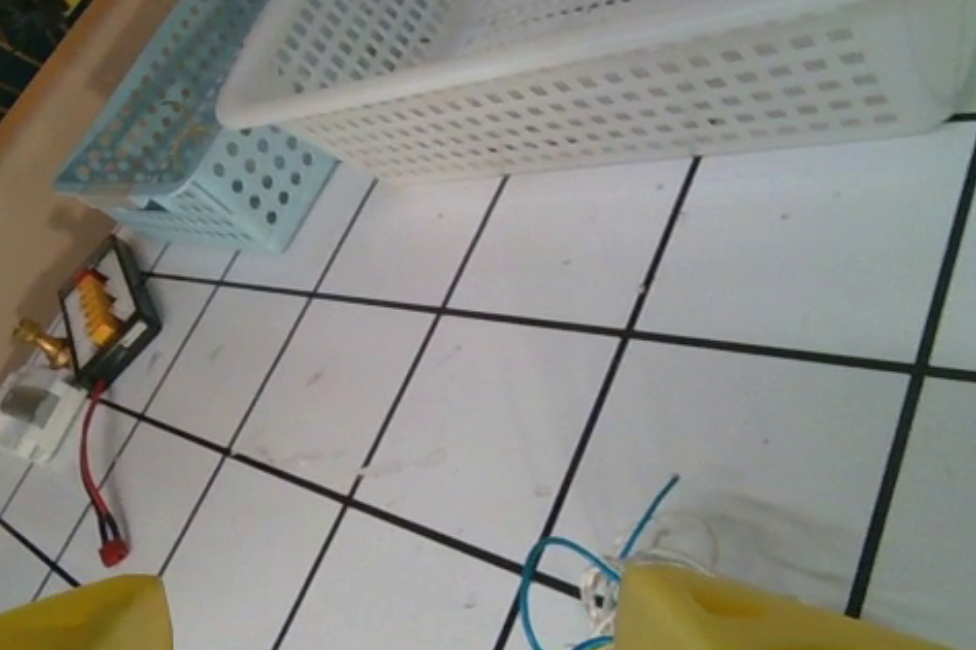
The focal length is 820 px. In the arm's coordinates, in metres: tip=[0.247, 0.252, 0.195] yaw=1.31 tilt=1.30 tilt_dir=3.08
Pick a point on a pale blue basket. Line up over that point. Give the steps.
Pale blue basket: at (186, 180)
Going straight down, the gripper lands: below the picture
Gap right in the picture ≈ -0.191 m
Gap up in the picture ≈ 0.329 m
Picture right, in the arm's axes = (cos(yaw), sin(yaw)) = (cos(1.31), sin(1.31)) = (0.258, 0.966)
Picture up, in the arm's axes = (-sin(yaw), cos(yaw)) = (-0.966, 0.258)
Move = gap right × picture right + gap up × picture up = -0.191 × (0.258, 0.966) + 0.329 × (-0.966, 0.258) = (-0.367, -0.100) m
Goal = tip + move = (0.247, 0.252) + (-0.367, -0.100) = (-0.120, 0.152) m
Length of the move = √((-0.367)² + (-0.100)²) = 0.380 m
Lined up to begin with (within 0.02 m)? 0.380 ≥ 0.02, so no
